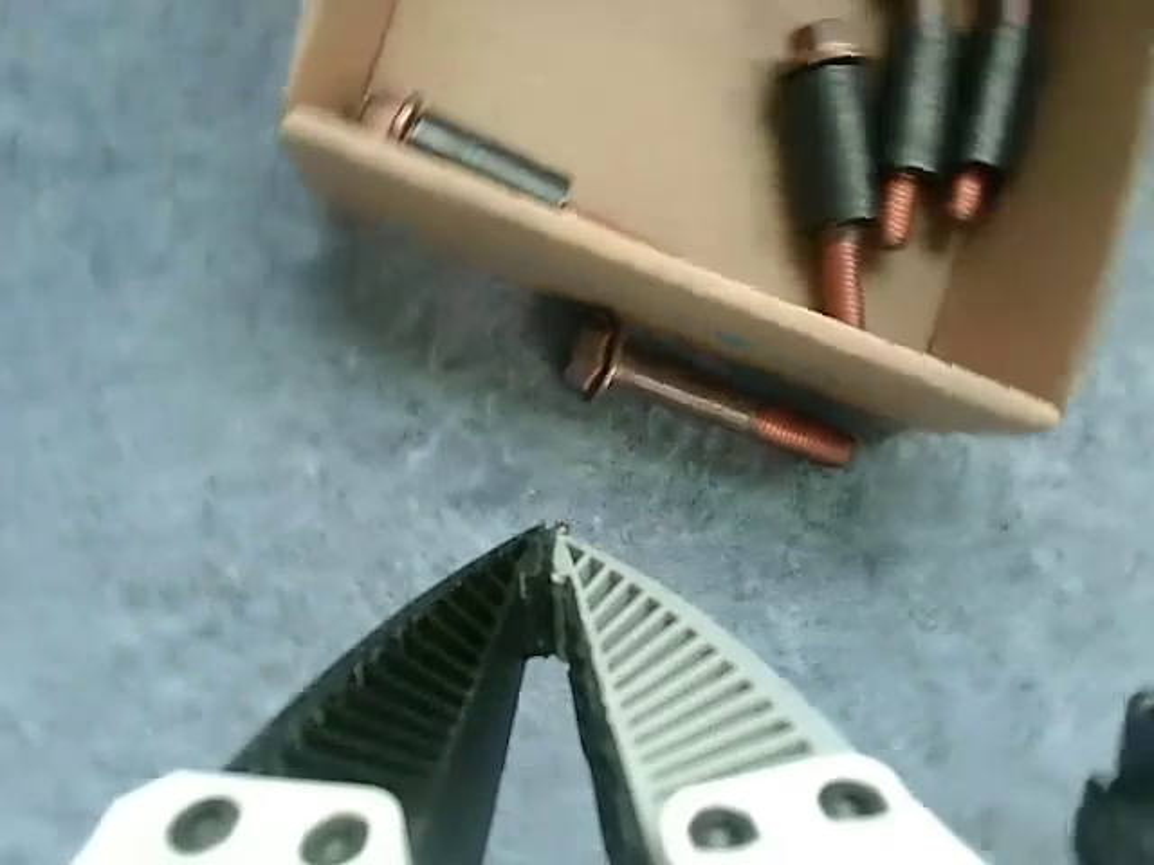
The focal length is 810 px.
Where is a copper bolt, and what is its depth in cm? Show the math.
Pixel: (599, 364)
Endpoints: (572, 355), (819, 423)
Span in pixels = √((819 - 572)² + (423 - 355)²) = 256 px
Actual span ≈ 6.4 cm
Distance from the camera = focal length × actual span / span in pixels = 810 × 6.4 / 256 = 20.2 cm
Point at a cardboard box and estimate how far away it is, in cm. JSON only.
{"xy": [631, 94], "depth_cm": 19.4}
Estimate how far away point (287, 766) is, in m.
0.08
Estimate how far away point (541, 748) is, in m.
0.19
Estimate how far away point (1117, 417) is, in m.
0.22
